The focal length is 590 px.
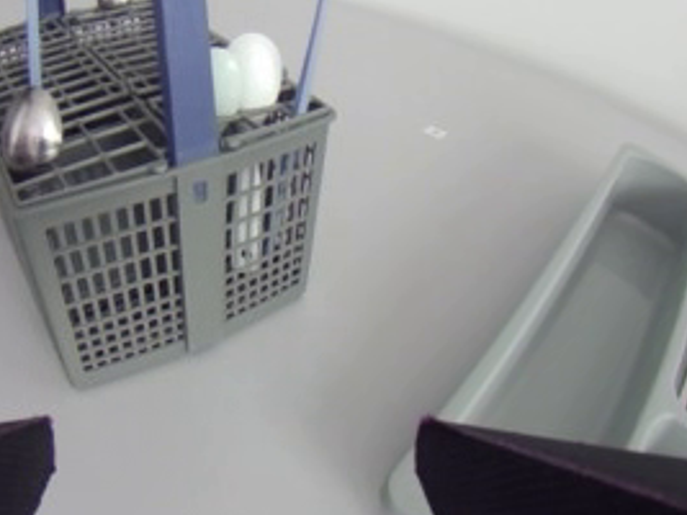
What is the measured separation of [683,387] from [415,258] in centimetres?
19.6

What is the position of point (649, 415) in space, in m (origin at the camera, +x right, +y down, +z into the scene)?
(0.150, 0.072, 0.247)

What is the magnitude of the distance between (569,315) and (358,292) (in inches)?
5.41

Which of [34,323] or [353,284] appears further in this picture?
[353,284]

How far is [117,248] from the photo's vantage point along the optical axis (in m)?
0.225

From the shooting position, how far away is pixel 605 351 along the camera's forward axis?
0.335 m

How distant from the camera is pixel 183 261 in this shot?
0.245 meters

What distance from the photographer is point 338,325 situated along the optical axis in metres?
0.327

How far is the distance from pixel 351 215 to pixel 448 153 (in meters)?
0.131

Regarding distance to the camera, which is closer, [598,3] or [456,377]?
[456,377]

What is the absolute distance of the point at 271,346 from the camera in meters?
0.309

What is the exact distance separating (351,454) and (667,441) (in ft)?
0.527

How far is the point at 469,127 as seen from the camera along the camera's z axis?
20.91 inches

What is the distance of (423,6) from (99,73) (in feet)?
1.885

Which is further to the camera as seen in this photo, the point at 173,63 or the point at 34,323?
the point at 34,323

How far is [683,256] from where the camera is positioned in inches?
15.11

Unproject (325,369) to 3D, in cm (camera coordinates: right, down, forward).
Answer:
(-0.9, 5.8, 30.2)

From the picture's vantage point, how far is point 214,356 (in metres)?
0.298

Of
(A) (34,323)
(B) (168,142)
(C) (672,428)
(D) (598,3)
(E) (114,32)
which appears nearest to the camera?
(B) (168,142)

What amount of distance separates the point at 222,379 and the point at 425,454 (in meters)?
0.202

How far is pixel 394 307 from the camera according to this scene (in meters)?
0.343

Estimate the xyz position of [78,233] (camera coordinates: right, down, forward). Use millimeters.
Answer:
(-101, -10, 208)

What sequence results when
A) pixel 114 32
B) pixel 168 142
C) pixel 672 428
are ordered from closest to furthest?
1. pixel 168 142
2. pixel 672 428
3. pixel 114 32
